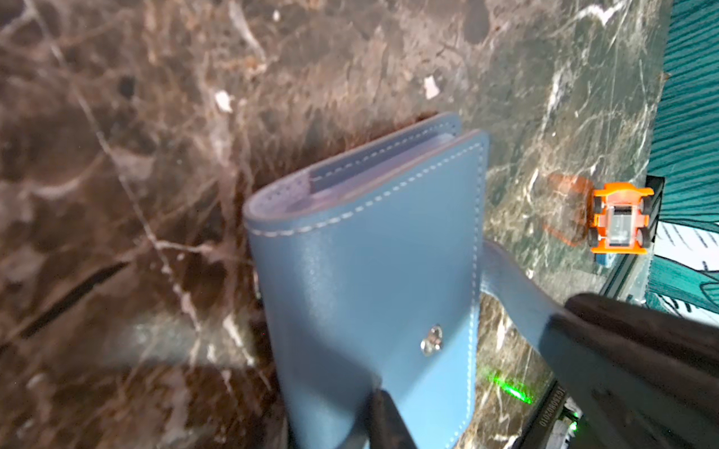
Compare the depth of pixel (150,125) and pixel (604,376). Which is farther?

pixel (604,376)

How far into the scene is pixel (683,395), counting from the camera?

approx. 8.2 cm

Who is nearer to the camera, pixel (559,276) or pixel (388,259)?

pixel (388,259)

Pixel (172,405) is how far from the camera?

approx. 7.6 cm

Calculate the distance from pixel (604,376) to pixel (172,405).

approx. 9.7 cm

